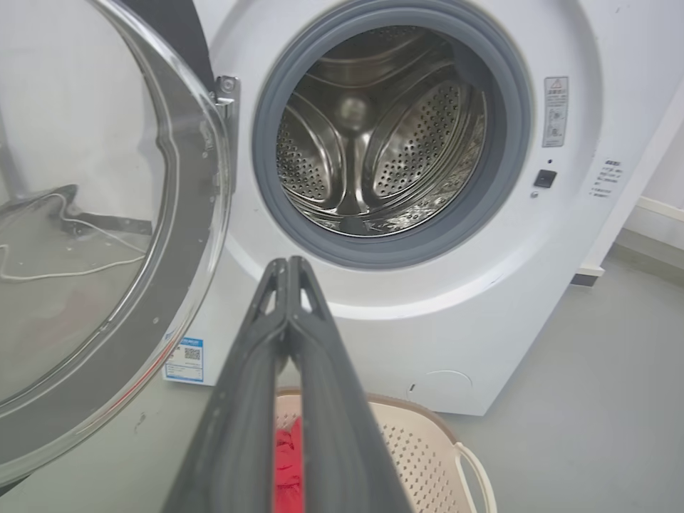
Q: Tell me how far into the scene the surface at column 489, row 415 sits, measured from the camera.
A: 0.755 m
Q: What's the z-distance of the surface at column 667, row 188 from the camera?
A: 1.646 m
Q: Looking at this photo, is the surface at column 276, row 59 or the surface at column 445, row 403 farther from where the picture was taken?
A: the surface at column 445, row 403
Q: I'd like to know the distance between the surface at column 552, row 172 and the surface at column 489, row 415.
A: 0.512 m
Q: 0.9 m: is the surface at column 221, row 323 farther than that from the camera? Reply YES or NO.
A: NO
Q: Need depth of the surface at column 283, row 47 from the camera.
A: 0.382 m
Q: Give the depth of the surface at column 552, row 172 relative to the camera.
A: 0.477 m
